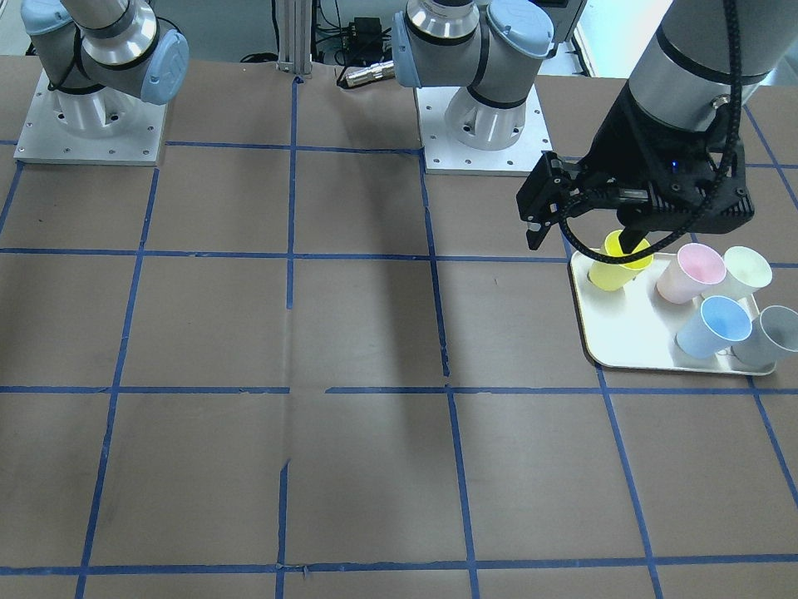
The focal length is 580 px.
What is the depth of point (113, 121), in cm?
105.6
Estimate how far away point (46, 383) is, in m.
0.839
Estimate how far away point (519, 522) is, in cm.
77.6
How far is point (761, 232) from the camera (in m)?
1.042
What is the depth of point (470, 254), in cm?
99.0
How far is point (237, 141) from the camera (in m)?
1.094
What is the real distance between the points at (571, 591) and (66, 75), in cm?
107.5
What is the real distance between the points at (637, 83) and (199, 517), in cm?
68.2
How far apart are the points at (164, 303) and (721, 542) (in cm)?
85.8
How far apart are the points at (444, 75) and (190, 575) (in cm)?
83.5
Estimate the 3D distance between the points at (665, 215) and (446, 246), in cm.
61.0
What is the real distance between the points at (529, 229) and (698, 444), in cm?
53.6
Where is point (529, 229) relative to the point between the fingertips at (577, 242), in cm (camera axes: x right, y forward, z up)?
-5.4, -2.5, 1.0
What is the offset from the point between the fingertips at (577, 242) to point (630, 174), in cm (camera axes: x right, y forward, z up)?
-1.2, -12.4, 3.8
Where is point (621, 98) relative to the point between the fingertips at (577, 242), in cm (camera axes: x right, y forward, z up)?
-2.4, -13.4, 9.1
